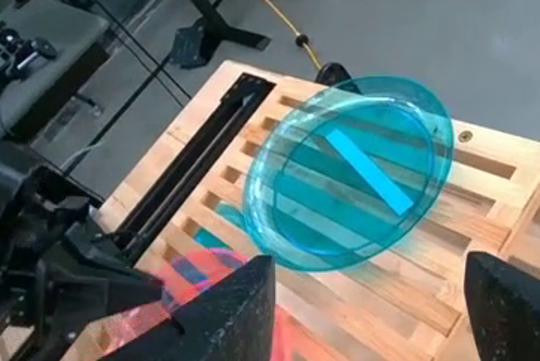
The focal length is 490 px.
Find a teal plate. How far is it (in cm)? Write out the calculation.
Location: (347, 190)
Edges: (258, 246), (439, 101)
Apparent size = sqrt((439 - 258)^2 + (246 - 101)^2) = 232 px
Actual size: about 15.5 cm
Distance = focal length * actual size / apparent size = 490 * 15.5 / 232 = 32.7 cm
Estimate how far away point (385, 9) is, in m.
2.192
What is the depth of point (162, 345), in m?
0.065
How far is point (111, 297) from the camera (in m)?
0.316
